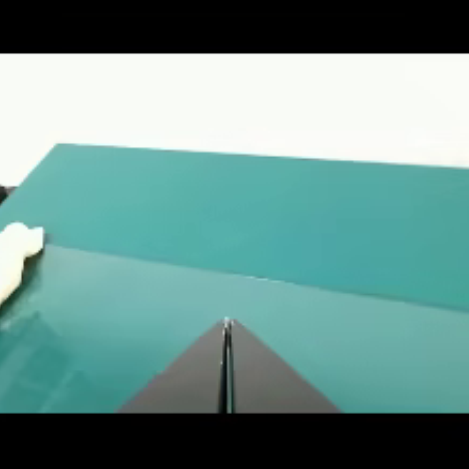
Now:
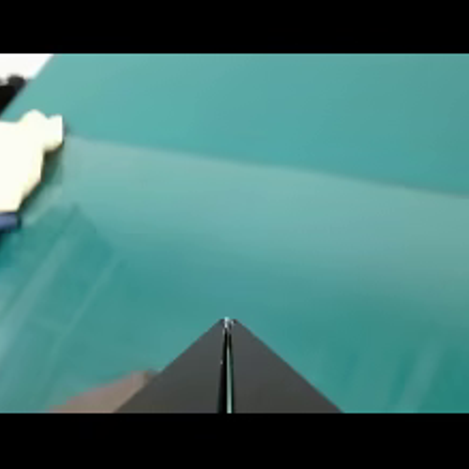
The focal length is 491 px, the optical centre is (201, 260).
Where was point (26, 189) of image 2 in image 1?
[6, 293]
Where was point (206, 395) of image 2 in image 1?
on the gripper
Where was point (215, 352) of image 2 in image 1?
on the gripper
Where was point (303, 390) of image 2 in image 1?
on the gripper
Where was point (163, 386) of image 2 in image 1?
on the gripper
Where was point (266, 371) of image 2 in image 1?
on the gripper
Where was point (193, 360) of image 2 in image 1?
on the gripper
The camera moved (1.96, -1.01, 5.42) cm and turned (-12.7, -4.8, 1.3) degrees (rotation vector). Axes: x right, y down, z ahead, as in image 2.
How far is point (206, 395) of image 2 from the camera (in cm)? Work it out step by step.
Same point in image 1: it moves with the camera, so can't triangulate
Depth ≈ 11.3 cm
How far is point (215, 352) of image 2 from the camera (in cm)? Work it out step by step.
Same point in image 1: it moves with the camera, so can't triangulate
Depth ≈ 13.8 cm
